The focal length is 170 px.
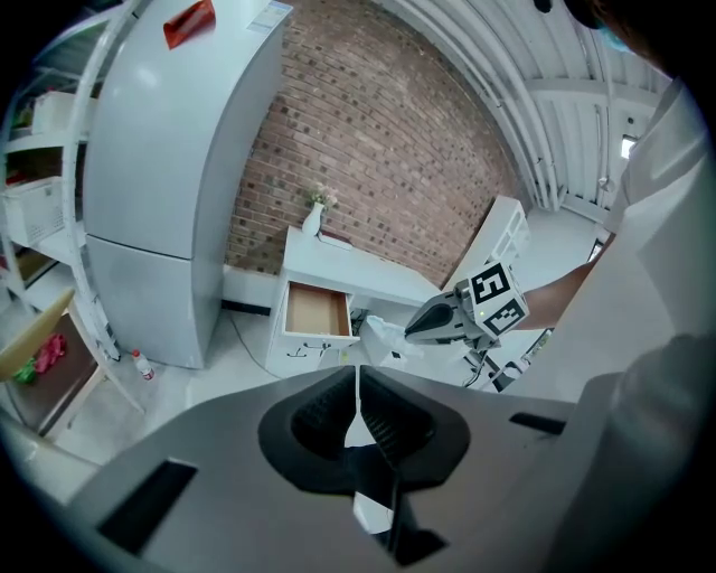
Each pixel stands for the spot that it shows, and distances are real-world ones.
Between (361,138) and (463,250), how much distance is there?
1.811 metres

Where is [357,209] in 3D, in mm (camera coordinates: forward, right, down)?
(1279, -19, -587)

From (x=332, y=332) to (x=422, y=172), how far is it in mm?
1468

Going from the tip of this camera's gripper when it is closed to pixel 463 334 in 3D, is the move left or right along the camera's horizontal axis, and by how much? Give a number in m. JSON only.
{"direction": "right", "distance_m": 0.151}

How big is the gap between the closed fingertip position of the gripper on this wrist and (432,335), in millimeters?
192

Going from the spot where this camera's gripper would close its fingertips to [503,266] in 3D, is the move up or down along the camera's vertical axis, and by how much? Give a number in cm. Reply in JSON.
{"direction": "up", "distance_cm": 7.7}

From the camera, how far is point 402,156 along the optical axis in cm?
114.4

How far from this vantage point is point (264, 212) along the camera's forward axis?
103.2 centimetres

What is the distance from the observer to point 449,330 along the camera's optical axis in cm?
24.8

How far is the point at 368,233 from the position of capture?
56.21 inches

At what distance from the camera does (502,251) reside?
1.773m

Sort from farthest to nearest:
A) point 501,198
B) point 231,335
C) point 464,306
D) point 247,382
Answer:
1. point 501,198
2. point 231,335
3. point 247,382
4. point 464,306

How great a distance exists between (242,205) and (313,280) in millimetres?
813

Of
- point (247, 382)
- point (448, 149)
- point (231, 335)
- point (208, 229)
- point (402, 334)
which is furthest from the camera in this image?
point (448, 149)

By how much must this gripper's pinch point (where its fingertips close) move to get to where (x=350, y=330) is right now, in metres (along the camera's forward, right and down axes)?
(0.691, -0.052, 0.176)

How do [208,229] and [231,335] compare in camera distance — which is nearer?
[208,229]

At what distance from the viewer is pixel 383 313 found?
1532mm

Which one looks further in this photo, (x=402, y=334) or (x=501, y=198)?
(x=501, y=198)

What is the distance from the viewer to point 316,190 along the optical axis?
100.1 cm

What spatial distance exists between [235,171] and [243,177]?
271 mm

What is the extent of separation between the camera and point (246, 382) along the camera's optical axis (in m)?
0.839

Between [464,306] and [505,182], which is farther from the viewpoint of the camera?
[505,182]

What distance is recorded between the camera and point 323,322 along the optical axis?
0.856m

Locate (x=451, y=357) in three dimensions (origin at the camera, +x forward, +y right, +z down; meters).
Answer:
(1.829, 1.123, 0.912)

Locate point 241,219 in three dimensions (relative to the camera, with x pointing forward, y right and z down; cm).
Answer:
(99.3, -82.6, -44.3)

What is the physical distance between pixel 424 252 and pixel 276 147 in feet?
5.418

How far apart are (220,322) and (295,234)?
0.917 m
